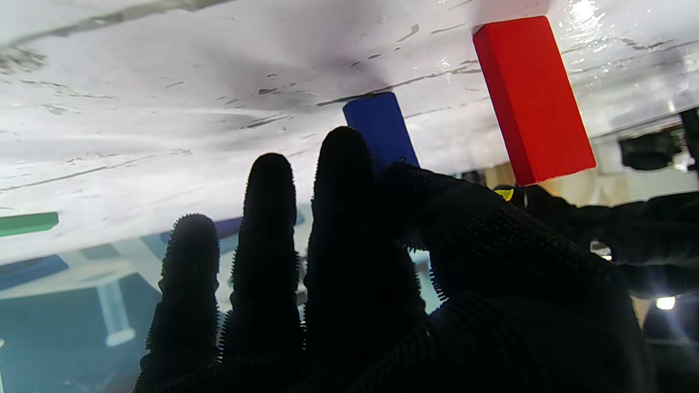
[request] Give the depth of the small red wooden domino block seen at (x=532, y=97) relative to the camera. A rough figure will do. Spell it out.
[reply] Nine centimetres.
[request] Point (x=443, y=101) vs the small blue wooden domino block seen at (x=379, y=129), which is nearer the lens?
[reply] The small blue wooden domino block seen at (x=379, y=129).
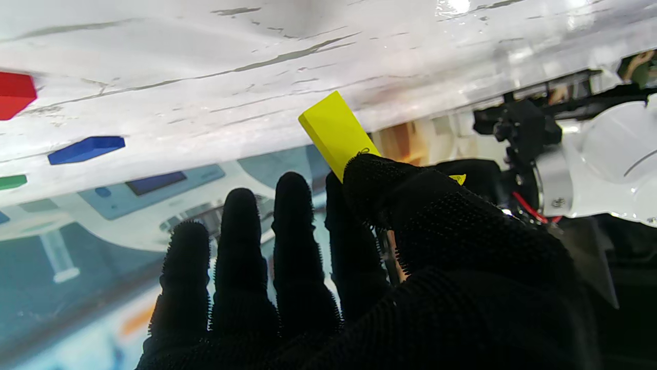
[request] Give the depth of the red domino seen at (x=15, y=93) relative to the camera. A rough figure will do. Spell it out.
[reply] Seven centimetres.
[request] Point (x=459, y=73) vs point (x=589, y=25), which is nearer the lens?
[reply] Point (x=589, y=25).
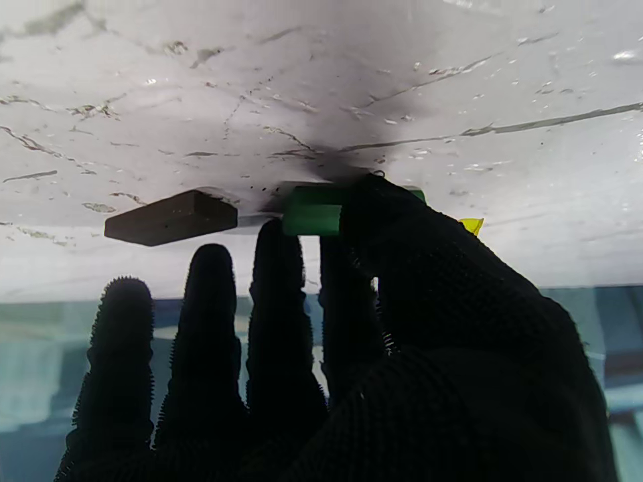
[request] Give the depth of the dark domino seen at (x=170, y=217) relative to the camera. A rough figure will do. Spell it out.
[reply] Eleven centimetres.
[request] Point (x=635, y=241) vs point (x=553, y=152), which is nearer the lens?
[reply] Point (x=553, y=152).
